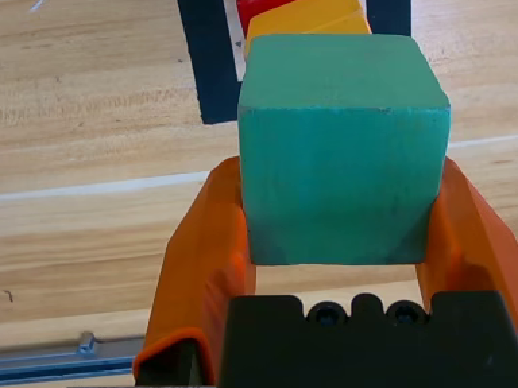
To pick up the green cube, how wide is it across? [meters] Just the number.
0.039
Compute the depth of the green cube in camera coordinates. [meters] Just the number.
0.101
